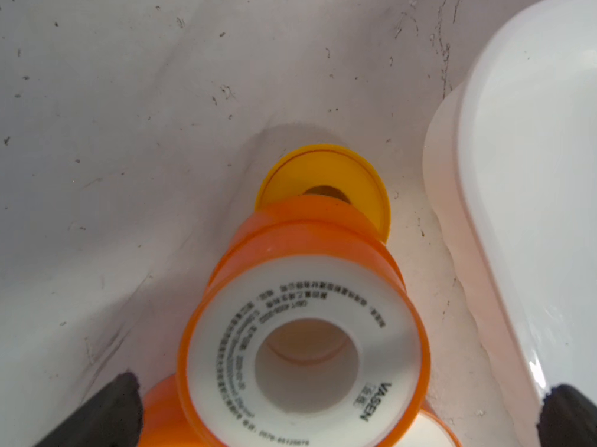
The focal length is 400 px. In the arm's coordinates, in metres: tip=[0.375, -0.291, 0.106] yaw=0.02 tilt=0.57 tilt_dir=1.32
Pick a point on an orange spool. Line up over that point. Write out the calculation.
Orange spool: pixel (302, 375)
Where the gripper would land: (340, 365)
Gap right in the picture: about -0.011 m
Gap up in the picture: about -0.004 m
Picture right, in the arm's axes = (cos(yaw), sin(yaw)) = (cos(0.02), sin(0.02)) = (1.000, 0.020)
Picture up, in the arm's axes = (-sin(yaw), cos(yaw)) = (-0.020, 1.000)
Move = gap right * picture right + gap up * picture up = -0.011 * (1.000, 0.020) + (-0.004) * (-0.020, 1.000) = (-0.011, -0.004) m
Target = tip + move = (0.375, -0.291) + (-0.011, -0.004) = (0.364, -0.295) m
Length of the move = sqrt((-0.011)^2 + (-0.004)^2) = 0.012 m
Lined up to begin with (within 0.02 m)? 0.012 < 0.02, so yes
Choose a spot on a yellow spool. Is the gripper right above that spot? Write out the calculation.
Yellow spool: pixel (322, 168)
Where the gripper would land: (340, 365)
Gap right in the picture: about -0.002 m
Gap up in the picture: about 0.061 m
Picture right, in the arm's axes = (cos(yaw), sin(yaw)) = (cos(0.02), sin(0.02)) = (1.000, 0.020)
Picture up, in the arm's axes = (-sin(yaw), cos(yaw)) = (-0.020, 1.000)
Move = gap right * picture right + gap up * picture up = -0.002 * (1.000, 0.020) + 0.061 * (-0.020, 1.000) = (-0.003, 0.061) m
Target = tip + move = (0.375, -0.291) + (-0.003, 0.061) = (0.372, -0.230) m
Length of the move = sqrt((-0.003)^2 + 0.061^2) = 0.061 m
Lined up (within 0.02 m)? 0.061 >= 0.02, so no
